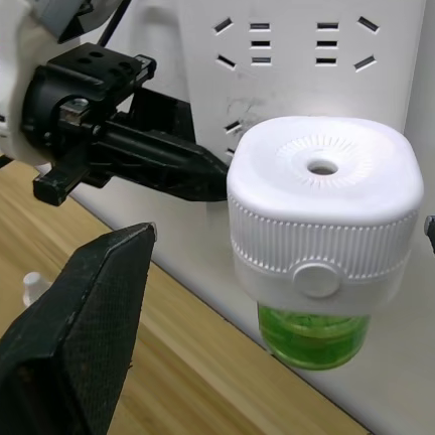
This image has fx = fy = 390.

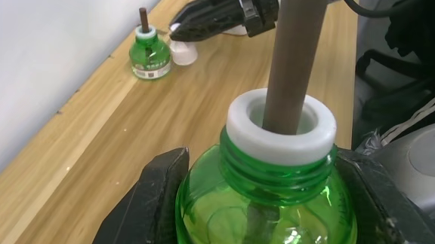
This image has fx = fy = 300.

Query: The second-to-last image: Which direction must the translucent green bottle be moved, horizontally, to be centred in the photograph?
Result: Left
